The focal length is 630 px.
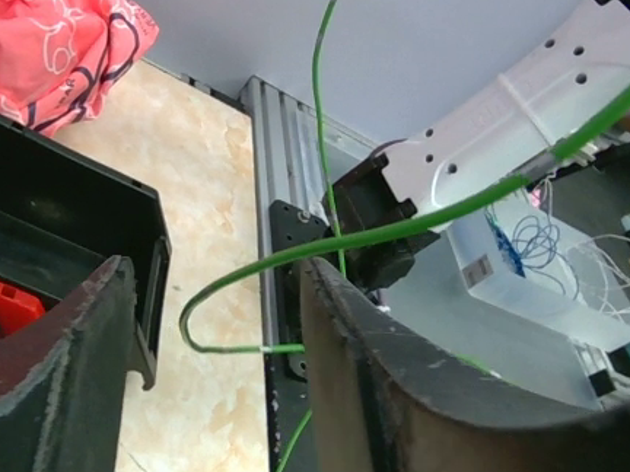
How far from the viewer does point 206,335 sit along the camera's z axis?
50.1cm

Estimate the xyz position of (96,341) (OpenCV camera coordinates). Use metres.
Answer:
(-0.037, 0.018, 0.103)

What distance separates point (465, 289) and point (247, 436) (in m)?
0.425

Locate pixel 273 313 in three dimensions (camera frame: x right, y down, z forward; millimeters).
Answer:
(-39, 68, 562)

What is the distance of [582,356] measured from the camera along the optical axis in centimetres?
91.9

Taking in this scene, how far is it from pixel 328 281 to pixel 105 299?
0.141ft

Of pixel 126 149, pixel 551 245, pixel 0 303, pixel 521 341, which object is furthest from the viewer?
pixel 551 245

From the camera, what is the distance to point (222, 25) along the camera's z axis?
732mm

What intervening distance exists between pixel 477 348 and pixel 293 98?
0.377m

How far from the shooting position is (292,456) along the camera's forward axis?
48.8cm

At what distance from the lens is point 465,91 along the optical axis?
0.858 meters

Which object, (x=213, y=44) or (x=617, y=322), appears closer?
(x=213, y=44)

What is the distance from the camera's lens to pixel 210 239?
0.568 m

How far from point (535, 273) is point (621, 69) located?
50.8cm

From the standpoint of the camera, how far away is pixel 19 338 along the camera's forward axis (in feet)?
0.298

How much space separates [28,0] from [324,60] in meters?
0.442

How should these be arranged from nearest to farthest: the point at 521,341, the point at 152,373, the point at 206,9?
the point at 152,373 < the point at 206,9 < the point at 521,341

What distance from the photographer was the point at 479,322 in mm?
791

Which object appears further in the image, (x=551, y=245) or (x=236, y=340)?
(x=551, y=245)

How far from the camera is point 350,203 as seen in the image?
0.512 metres

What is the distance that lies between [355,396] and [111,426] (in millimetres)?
51

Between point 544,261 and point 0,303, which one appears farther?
point 544,261

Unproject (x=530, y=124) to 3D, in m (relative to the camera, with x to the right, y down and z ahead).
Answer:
(0.145, -0.077, 0.455)
